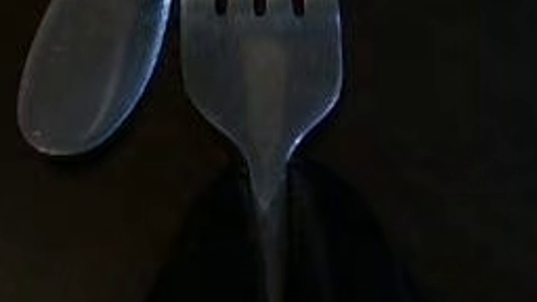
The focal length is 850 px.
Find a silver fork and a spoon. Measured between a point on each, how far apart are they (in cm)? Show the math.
Silver fork: pixel (263, 72), depth ≈ 11.3 cm
Spoon: pixel (99, 34), depth ≈ 11.9 cm
Difference in the image plane ≈ 2.3 cm
Depth difference = 11.9 - 11.3 = 0.6 cm
Distance = √(difference in the image plane² + depth difference²) = √(2.3² + 0.6²) = 2.4 cm
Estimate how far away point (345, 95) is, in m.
0.114
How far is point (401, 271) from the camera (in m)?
0.083
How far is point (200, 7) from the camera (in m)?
0.119
